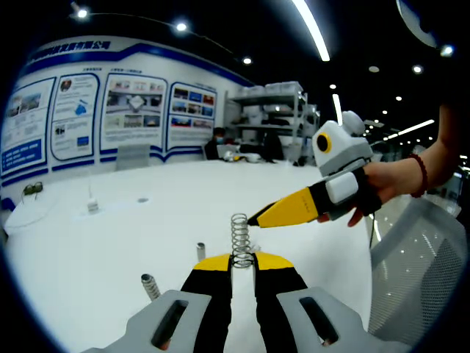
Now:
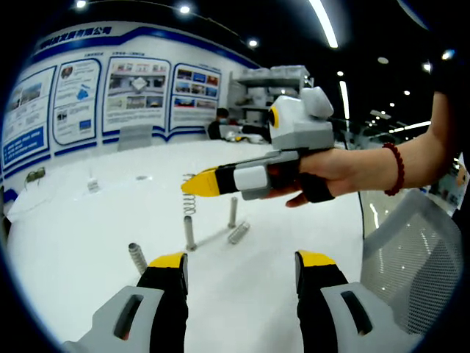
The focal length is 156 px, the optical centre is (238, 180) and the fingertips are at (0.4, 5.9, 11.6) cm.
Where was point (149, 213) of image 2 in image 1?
[155, 238]
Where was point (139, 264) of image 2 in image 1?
[153, 294]
